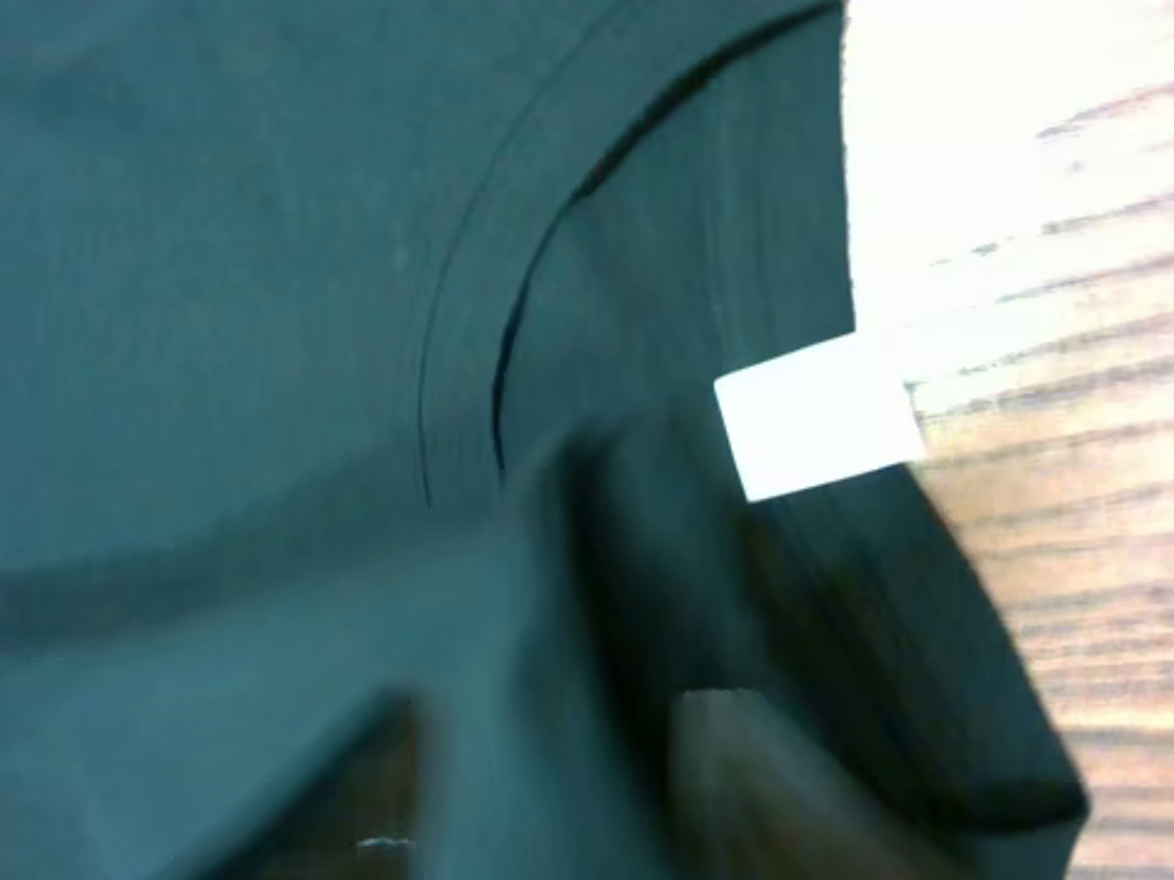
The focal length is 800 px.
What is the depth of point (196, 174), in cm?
21.9
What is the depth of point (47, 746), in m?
0.24
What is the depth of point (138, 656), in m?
0.23
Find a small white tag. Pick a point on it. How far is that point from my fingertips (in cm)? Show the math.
Where the fingertips would meet: at (556, 727), depth ≈ 9.5 cm
Small white tag: at (818, 407), depth ≈ 16.9 cm
Forward = object depth - fingertip depth = 16.9 - 9.5 = 7.4 cm
Right of the fingertips ≈ 5.6 cm
Down from the fingertips ≈ -4.1 cm
Straight-line distance = √(forward² + right² + down²) = √(7.4² + 5.6² + (-4.1)²) = 10.1 cm
